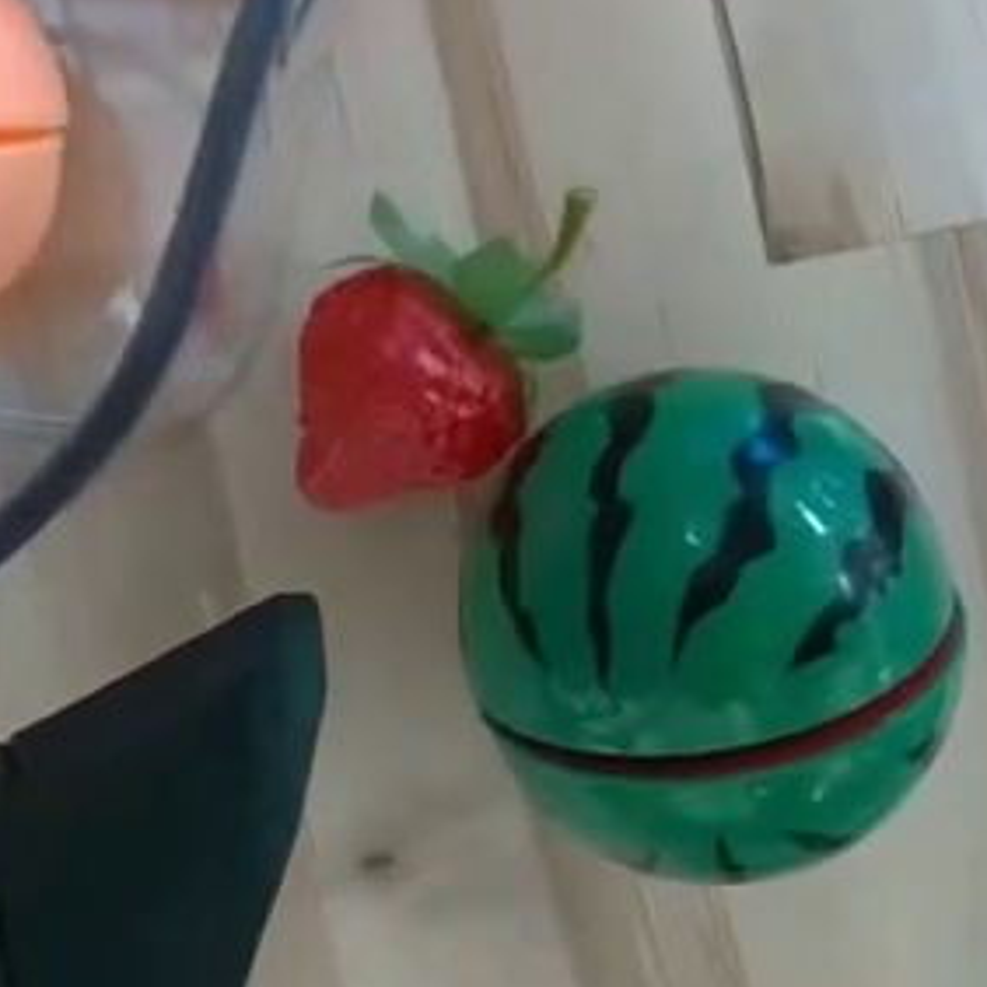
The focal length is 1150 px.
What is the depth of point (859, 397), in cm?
18.3
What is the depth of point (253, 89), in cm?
16.6
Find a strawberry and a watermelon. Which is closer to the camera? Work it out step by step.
Strawberry: at (397, 379), depth ≈ 14.2 cm
Watermelon: at (708, 617), depth ≈ 12.0 cm
Comparison: 12.0 < 14.2
Answer: watermelon
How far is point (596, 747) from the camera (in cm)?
12.5
